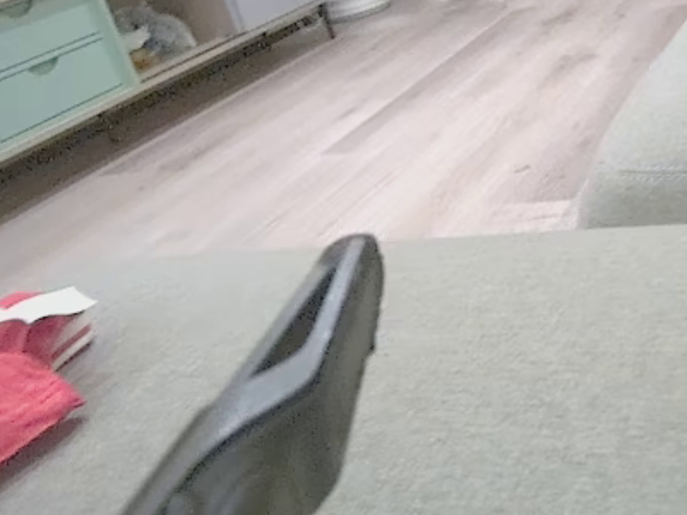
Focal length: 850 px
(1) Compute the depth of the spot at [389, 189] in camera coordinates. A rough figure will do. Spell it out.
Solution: one hundred sixty-four centimetres
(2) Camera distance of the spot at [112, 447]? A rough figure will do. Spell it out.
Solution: forty centimetres
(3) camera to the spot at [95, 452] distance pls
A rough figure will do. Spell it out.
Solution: forty centimetres
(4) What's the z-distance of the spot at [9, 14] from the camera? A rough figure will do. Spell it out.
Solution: two hundred twenty-four centimetres
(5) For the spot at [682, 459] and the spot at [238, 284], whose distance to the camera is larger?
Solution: the spot at [238, 284]
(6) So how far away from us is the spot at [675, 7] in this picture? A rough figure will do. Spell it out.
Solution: two hundred eighteen centimetres
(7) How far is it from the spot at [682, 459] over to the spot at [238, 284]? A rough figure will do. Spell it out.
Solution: thirty-two centimetres
